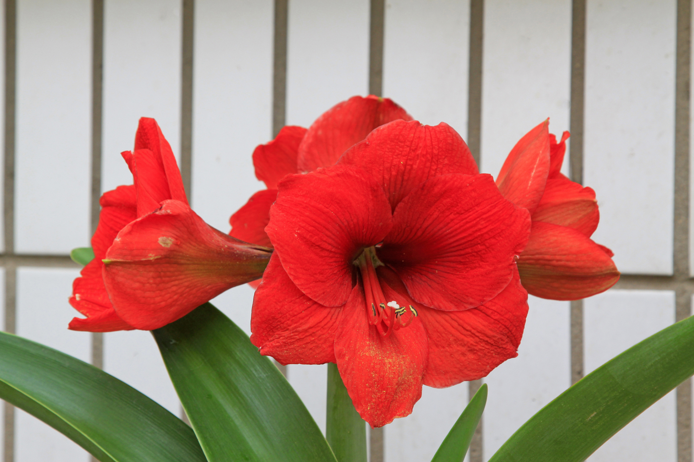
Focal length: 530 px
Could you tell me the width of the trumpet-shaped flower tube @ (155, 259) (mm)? 120 millimetres
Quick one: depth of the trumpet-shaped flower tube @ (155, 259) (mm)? 307 millimetres
